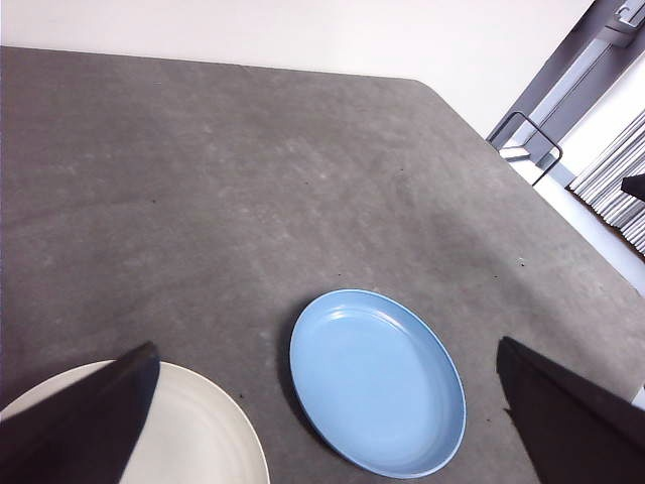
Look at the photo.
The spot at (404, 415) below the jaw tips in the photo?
yes
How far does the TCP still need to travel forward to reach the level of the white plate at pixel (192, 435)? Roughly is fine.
about 18 centimeters
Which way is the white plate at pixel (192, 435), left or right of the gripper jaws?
left
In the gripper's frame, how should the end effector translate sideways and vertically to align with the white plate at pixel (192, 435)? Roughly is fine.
left 11 centimeters; down 20 centimeters
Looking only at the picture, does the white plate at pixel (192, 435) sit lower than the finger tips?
yes
